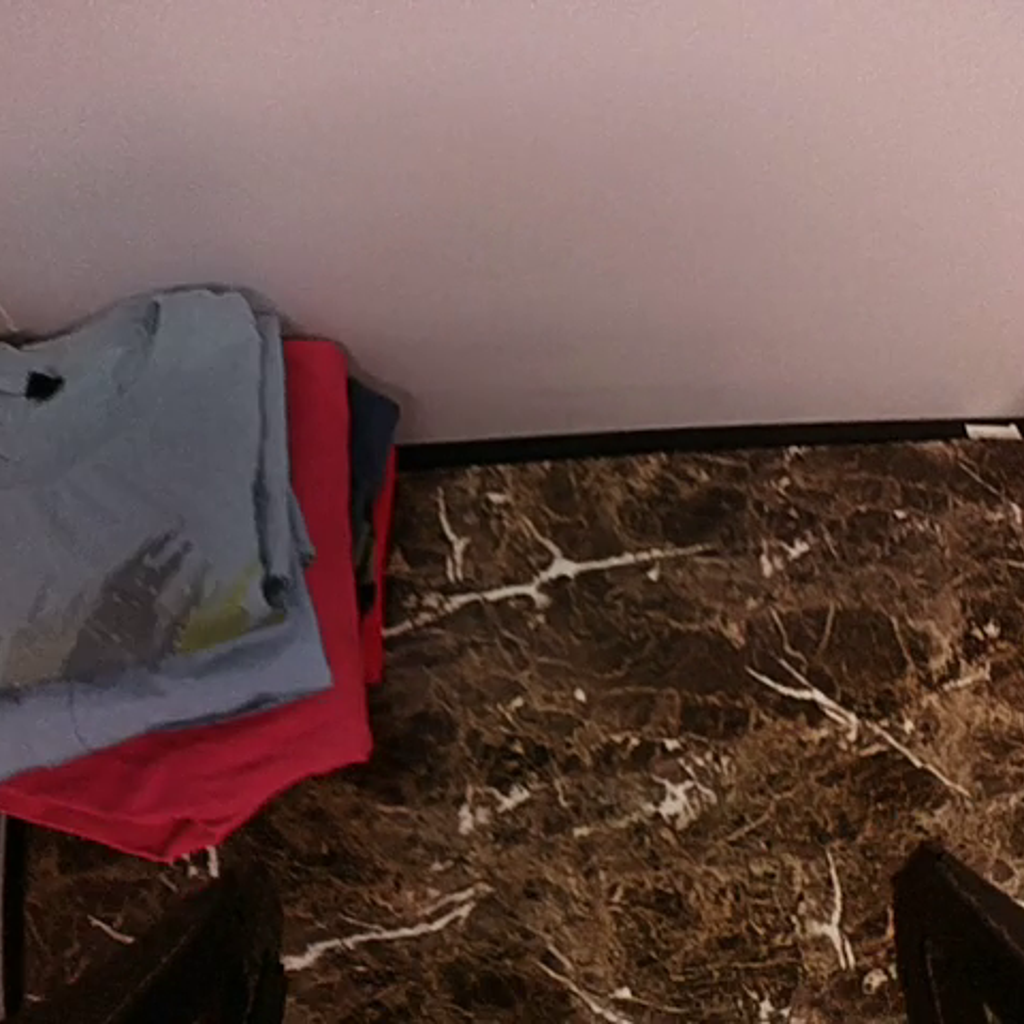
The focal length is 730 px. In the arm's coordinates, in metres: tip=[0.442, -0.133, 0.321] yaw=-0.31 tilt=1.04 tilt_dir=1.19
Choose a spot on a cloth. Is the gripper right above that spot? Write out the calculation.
Cloth: at (90, 545)
Going straight down, the gripper lands at: (526, 949)
Gap right in the picture ≈ -0.205 m
Gap up in the picture ≈ 0.143 m
Picture right, in the arm's axes = (cos(yaw), sin(yaw)) = (cos(-0.31), sin(-0.31)) = (0.952, -0.305)
Picture up, in the arm's axes = (-sin(yaw), cos(yaw)) = (0.305, 0.952)
Move = gap right × picture right + gap up × picture up = -0.205 × (0.952, -0.305) + 0.143 × (0.305, 0.952) = (-0.152, 0.199) m
Target = tip + move = (0.442, -0.133) + (-0.152, 0.199) = (0.290, 0.066) m
Length of the move = √((-0.152)² + 0.199²) = 0.250 m
Lined up (within 0.02 m)? 0.250 ≥ 0.02, so no
